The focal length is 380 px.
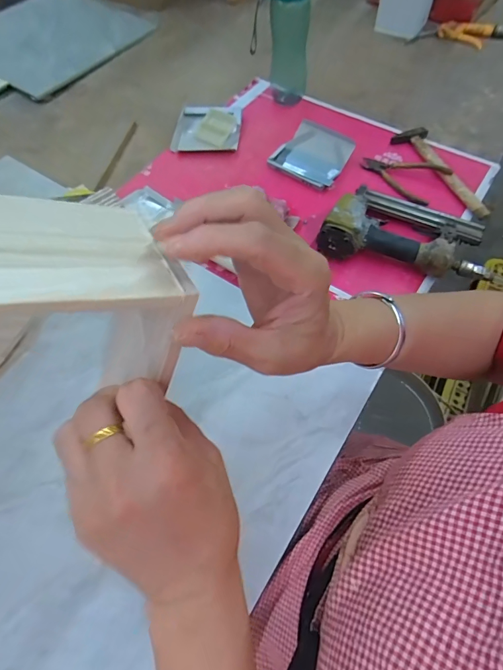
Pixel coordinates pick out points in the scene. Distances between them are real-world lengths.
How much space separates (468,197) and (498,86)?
1.379 feet

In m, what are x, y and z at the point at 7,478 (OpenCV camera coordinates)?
(-0.281, 0.162, 0.461)

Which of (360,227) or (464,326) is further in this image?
(360,227)

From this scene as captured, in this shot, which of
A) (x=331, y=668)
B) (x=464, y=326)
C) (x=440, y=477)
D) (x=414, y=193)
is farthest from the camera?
(x=414, y=193)

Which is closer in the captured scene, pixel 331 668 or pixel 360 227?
pixel 331 668

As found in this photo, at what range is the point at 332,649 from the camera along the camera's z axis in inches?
9.12

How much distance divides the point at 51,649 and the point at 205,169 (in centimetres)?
69.3

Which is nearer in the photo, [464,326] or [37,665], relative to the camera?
[464,326]

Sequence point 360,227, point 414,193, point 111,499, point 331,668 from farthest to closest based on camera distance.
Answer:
point 414,193 > point 360,227 > point 331,668 > point 111,499

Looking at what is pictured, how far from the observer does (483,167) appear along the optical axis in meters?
0.688

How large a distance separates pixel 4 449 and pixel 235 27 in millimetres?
1155

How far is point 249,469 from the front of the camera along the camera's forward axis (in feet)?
1.491

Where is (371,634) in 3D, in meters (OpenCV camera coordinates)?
(0.064, 0.156, 0.213)

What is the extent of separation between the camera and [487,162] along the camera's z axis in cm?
67.7

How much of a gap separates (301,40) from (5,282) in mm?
817

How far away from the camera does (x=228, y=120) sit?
74.6 cm

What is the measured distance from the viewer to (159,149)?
76.5 centimetres

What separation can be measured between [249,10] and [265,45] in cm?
28.8

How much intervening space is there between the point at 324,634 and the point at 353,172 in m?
0.663

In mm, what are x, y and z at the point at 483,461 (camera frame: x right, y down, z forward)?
(143, 77, 237)

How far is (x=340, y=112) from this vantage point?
30.73 inches

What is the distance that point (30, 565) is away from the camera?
42.6 cm

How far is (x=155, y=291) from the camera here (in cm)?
17.9
